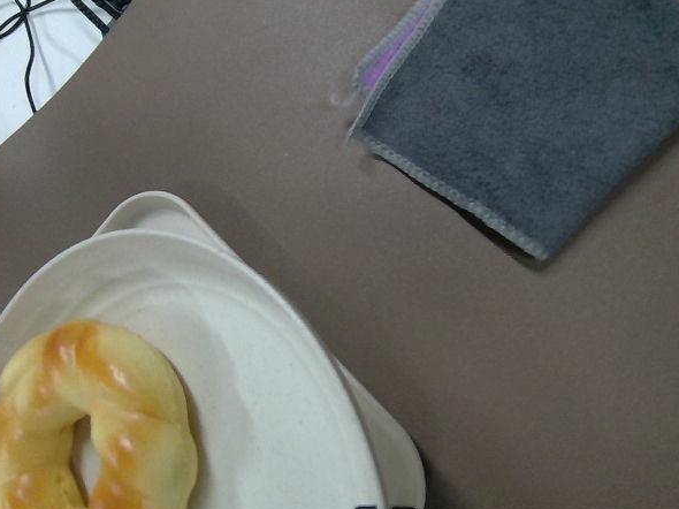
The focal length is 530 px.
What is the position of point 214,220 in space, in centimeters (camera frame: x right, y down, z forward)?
(-6.8, -1.9, 29.1)

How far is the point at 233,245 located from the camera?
11.25 inches

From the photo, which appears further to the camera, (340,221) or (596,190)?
(340,221)

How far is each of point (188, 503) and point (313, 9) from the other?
0.809ft

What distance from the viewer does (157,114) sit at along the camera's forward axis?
0.310 metres

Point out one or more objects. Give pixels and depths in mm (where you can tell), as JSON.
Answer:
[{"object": "plate", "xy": [259, 363], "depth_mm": 195}, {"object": "donut", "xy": [86, 432]}]

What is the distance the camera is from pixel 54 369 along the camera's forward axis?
0.206 meters

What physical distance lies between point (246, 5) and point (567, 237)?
0.213 m

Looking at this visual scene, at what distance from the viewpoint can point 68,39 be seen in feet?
1.542

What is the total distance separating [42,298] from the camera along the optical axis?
0.232 m

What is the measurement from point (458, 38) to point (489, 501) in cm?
21.1

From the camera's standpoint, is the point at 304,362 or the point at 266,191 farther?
the point at 266,191

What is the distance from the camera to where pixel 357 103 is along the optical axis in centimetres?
27.1

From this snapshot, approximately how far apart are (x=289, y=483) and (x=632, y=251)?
0.168 metres

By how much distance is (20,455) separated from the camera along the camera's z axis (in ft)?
0.706

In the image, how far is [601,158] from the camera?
226 mm

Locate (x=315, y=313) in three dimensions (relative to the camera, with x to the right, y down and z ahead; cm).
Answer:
(-1.2, 3.0, 26.8)

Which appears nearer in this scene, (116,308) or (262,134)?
(116,308)
